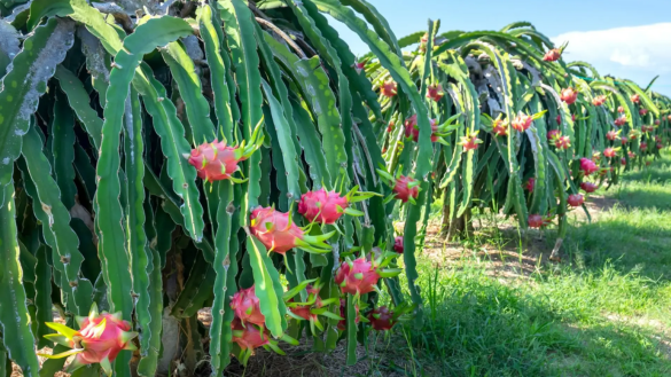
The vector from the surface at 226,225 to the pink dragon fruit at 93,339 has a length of thirty-one centimetres.
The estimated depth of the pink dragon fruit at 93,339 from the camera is one hundred twenty-four centimetres.
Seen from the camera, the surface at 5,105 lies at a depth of one hundred forty-one centimetres.
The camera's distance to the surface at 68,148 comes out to one hundred fifty-four centimetres.
